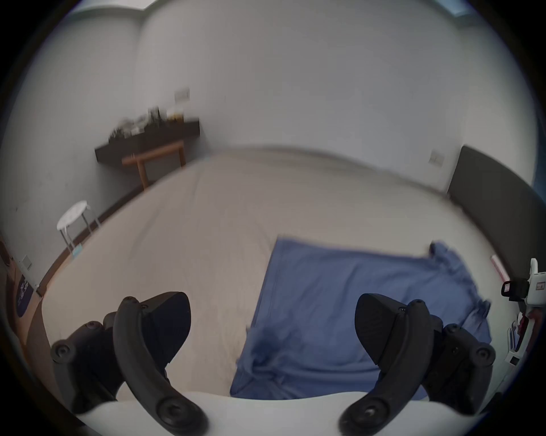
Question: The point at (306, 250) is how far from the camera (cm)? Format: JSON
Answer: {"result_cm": 36.1}

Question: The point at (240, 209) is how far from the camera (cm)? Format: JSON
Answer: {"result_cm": 47.8}

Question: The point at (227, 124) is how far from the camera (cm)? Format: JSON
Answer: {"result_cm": 110.4}

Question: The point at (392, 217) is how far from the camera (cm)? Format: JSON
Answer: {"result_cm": 49.7}

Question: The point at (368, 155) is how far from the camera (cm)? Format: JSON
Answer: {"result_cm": 100.3}

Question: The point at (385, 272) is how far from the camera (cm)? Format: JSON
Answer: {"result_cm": 30.4}

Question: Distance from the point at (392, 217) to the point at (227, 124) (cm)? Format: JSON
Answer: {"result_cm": 125.6}

